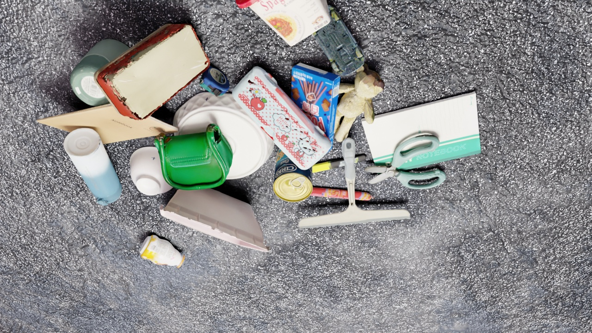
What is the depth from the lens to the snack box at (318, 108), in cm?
77.8
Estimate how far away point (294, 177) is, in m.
0.805
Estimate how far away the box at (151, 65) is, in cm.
67.8
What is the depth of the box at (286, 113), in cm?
76.6
